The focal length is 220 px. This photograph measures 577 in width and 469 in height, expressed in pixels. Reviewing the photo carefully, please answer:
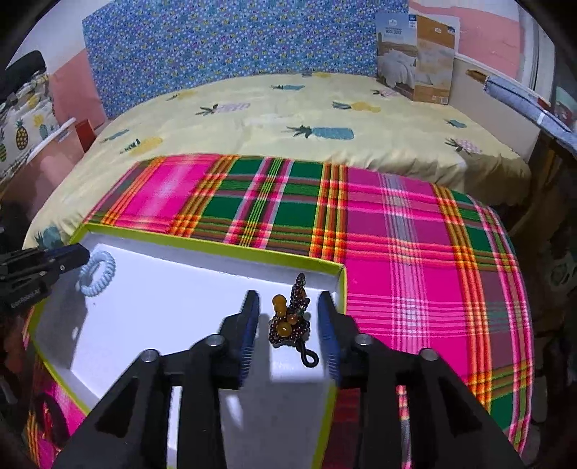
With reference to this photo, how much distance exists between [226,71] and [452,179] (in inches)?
46.67

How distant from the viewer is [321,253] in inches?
7.10

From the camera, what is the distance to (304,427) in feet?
0.323

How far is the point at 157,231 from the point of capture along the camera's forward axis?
20.3 cm

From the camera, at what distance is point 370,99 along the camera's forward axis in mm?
750

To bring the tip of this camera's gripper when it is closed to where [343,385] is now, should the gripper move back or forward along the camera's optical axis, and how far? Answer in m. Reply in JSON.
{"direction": "back", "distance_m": 0.066}

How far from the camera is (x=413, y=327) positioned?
0.442 ft

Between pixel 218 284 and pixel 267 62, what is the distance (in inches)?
50.14

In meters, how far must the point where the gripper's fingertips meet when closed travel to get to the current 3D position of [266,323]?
0.027

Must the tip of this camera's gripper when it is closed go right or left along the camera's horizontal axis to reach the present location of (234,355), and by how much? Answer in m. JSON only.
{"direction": "left", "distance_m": 0.020}

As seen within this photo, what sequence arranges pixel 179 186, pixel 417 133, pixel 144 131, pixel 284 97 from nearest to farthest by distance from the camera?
pixel 179 186 → pixel 417 133 → pixel 144 131 → pixel 284 97

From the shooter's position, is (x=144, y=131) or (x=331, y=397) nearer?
(x=331, y=397)

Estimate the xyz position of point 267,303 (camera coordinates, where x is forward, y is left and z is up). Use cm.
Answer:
(15.2, 1.4, -4.3)

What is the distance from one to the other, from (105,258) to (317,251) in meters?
0.217

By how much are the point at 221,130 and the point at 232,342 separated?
1.918 ft

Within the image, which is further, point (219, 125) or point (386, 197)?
point (219, 125)

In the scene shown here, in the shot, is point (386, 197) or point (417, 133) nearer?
point (386, 197)

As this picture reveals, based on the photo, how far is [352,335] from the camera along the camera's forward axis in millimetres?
80

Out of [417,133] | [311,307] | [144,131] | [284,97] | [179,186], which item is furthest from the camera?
[284,97]

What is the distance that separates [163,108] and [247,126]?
61.1cm

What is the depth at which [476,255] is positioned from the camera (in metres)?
0.165

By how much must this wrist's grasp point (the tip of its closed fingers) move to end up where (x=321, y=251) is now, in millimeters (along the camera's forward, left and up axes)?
(52, -27, 28)

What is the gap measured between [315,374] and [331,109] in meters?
0.732

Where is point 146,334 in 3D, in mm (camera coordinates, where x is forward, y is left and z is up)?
(134, 107, -71)

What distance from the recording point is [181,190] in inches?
9.50

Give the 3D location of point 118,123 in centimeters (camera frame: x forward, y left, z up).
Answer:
(77.6, 87.7, 61.8)

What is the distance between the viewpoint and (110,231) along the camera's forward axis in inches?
6.75
